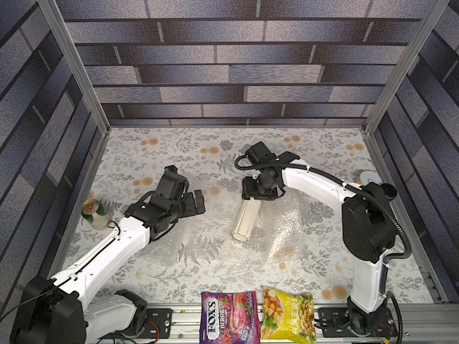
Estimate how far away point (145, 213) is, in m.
0.590
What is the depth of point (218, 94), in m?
1.148
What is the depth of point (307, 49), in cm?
100.0
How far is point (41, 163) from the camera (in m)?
0.843
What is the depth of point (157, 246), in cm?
80.1
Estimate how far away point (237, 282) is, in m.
0.828
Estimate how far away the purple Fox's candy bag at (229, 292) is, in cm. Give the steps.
True size ~ 16.5 cm
Edges: (200, 292), (258, 292)
Size in pixels = 258 - 200 = 58 px
Focal length ~ 280 px
Distance from the camera = focal length * true size / size in pixels = 280 * 16.5 / 58 = 79.7 cm
